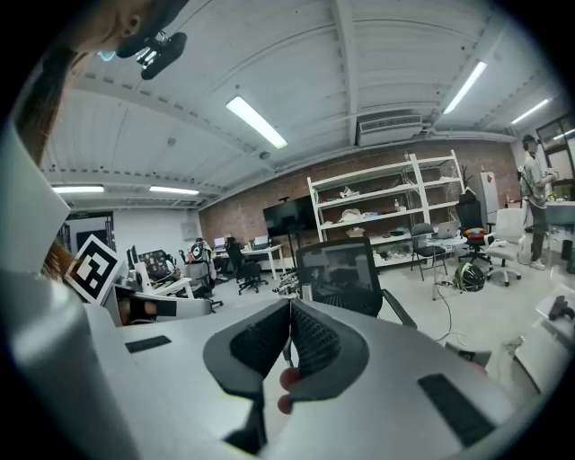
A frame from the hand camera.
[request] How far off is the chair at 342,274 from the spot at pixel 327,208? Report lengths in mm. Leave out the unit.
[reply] 2570
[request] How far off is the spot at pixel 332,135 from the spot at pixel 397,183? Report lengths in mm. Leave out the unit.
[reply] 1830
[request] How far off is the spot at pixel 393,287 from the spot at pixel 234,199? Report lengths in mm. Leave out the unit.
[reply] 4694
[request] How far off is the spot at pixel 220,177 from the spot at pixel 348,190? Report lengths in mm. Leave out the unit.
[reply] 3477
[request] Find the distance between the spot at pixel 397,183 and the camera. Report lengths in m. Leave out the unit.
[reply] 2.512
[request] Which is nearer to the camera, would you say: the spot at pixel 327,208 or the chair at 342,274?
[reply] chair at 342,274
